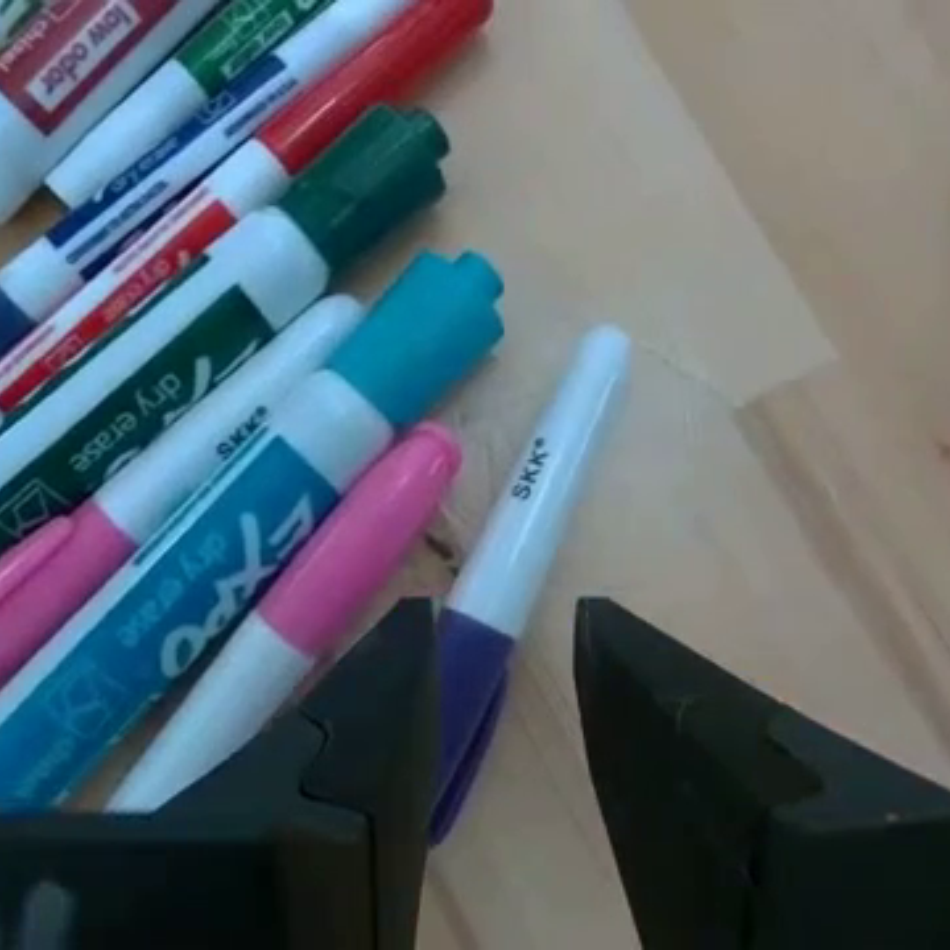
lateral and vertical TCP move to the purple cap (centimetres; use signs: + is left and up): [0.3, -1.7]
gripper advance to level with the purple cap (centimetres): 1.0
